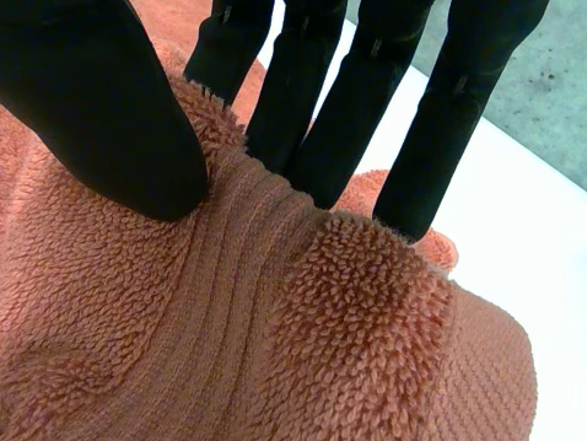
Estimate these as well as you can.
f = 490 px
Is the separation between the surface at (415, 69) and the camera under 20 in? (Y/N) N
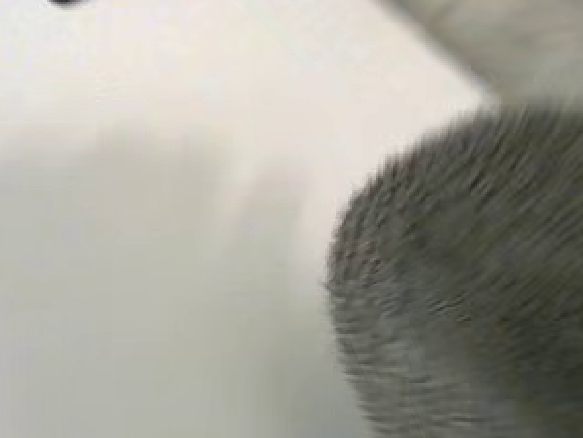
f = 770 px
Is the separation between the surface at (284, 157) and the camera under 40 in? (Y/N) Y
